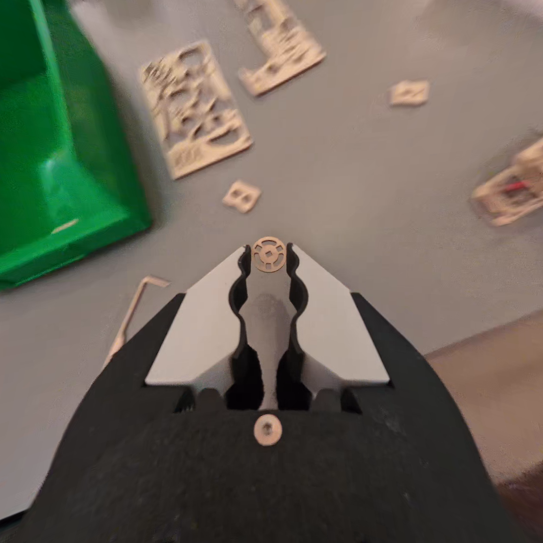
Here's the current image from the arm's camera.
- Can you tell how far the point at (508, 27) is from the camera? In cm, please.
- The depth is 24.3cm.
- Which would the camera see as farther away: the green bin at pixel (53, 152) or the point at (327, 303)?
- The green bin at pixel (53, 152) lies farther out.
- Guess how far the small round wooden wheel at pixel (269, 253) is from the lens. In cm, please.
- 15.2cm, roughly.
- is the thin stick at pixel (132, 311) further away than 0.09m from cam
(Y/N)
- Y.
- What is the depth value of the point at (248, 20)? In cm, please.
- Looks like 28.3cm.
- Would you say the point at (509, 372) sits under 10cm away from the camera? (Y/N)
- N.
